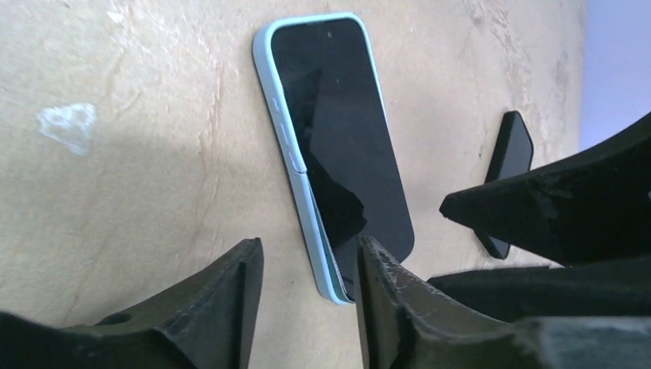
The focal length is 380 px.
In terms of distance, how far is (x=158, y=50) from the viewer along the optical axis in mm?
142

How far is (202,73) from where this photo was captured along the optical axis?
0.510ft

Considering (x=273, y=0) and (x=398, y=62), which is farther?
(x=398, y=62)

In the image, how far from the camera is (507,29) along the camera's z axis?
40.1 cm

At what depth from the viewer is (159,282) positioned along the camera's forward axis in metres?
0.146

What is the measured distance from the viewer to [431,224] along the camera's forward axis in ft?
0.970

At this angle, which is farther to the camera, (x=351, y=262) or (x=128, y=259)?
(x=351, y=262)

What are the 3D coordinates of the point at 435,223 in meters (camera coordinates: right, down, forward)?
(0.088, 0.031, 0.300)

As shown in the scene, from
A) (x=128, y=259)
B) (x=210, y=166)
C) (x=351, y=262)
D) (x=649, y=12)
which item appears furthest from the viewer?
(x=649, y=12)

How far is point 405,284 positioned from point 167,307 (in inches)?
2.19

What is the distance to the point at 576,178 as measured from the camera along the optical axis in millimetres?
171

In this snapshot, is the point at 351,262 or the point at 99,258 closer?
the point at 99,258

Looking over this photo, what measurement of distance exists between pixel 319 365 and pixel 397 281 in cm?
14.0

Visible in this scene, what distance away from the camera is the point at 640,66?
649 mm

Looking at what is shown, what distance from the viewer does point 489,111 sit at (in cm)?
37.3

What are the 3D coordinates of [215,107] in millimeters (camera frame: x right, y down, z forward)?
(-47, -33, 160)

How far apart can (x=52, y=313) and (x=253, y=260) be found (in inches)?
2.60

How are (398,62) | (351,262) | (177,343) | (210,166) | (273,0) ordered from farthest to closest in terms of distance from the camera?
(398,62), (351,262), (273,0), (210,166), (177,343)

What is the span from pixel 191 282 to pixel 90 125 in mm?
71

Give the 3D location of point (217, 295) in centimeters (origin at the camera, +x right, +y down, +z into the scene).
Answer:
(-2.6, 2.7, 9.0)

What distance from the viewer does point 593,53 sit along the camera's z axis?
700mm

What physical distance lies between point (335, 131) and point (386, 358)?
0.414ft

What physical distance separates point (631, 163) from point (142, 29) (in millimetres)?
207
